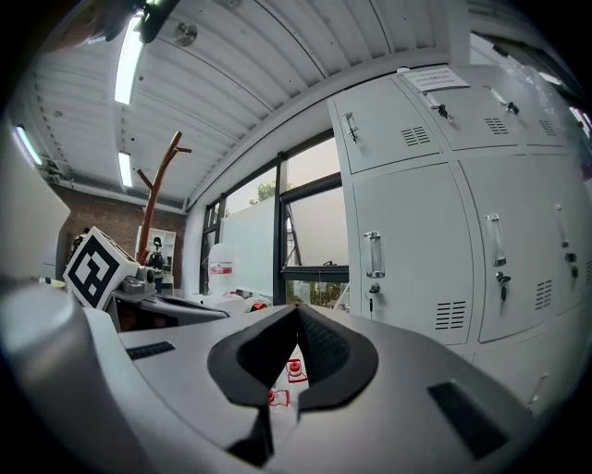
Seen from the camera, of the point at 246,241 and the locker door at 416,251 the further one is the point at 246,241.
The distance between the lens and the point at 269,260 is 1.61 m.
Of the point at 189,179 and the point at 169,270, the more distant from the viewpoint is the point at 169,270.
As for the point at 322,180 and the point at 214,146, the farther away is the point at 214,146.
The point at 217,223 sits 2.62 m from the camera.
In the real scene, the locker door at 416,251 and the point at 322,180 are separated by 1.17 m, point to point.
